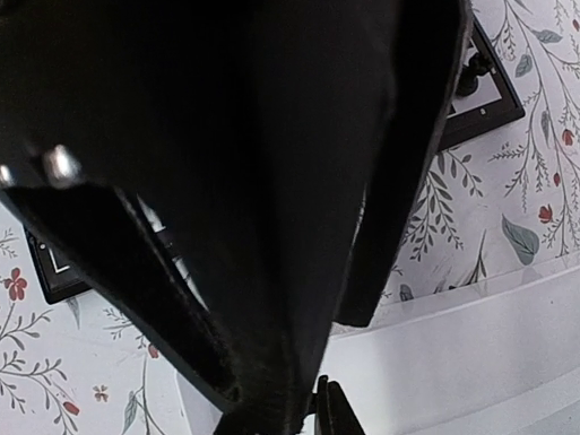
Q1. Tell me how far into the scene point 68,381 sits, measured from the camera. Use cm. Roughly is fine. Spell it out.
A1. Eighteen centimetres

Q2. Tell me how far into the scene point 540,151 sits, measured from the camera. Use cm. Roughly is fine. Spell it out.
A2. Twenty centimetres

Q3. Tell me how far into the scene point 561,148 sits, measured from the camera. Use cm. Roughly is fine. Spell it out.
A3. Twenty centimetres

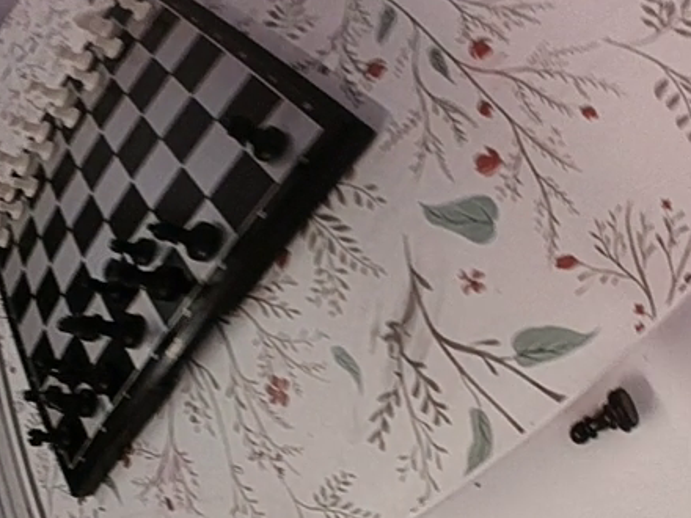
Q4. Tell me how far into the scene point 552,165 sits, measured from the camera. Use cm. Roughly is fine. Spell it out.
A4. Twenty centimetres

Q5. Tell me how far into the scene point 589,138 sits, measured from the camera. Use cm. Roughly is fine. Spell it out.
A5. Nineteen centimetres

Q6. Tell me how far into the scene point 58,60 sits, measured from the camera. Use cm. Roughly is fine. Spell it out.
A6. Forty-four centimetres

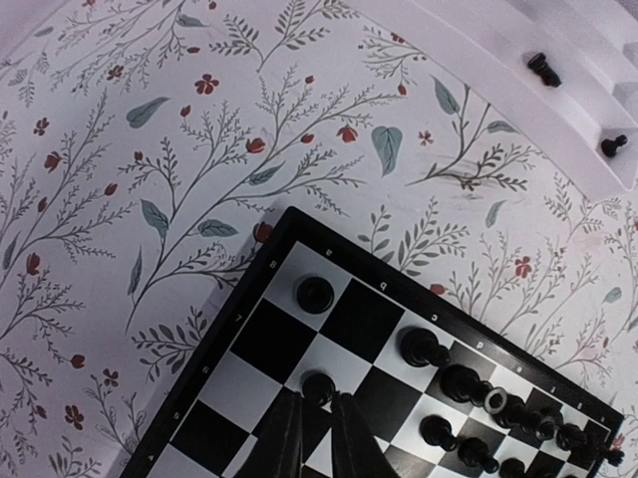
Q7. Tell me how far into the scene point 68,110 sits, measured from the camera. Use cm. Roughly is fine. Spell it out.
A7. Twenty centimetres

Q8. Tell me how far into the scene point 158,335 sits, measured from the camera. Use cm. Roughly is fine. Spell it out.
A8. Seventeen centimetres

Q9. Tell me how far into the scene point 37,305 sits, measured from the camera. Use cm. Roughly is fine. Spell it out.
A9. Seventeen centimetres

